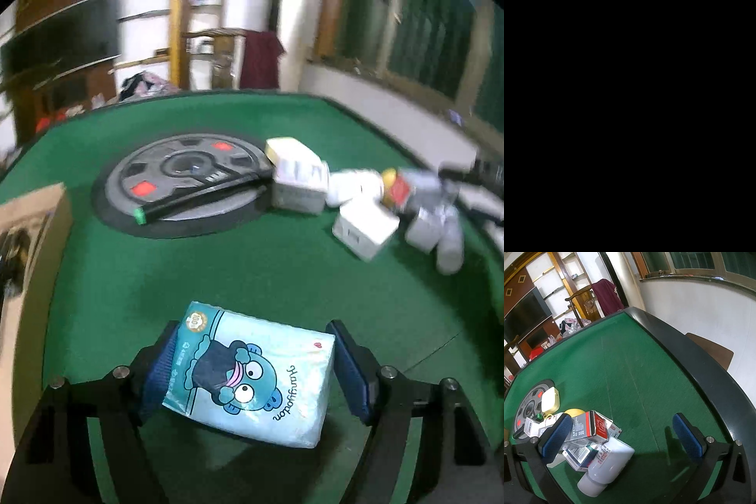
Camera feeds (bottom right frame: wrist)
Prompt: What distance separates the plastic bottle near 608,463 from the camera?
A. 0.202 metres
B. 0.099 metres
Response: B

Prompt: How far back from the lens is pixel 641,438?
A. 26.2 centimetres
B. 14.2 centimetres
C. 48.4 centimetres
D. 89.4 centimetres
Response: B

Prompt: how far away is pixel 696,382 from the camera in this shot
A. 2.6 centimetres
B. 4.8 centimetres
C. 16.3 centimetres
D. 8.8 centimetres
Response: C

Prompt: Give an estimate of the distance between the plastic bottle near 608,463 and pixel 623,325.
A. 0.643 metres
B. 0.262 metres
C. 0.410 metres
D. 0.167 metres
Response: C

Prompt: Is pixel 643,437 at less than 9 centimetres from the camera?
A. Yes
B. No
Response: B

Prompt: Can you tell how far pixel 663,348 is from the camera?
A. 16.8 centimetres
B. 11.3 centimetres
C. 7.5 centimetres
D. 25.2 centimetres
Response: D

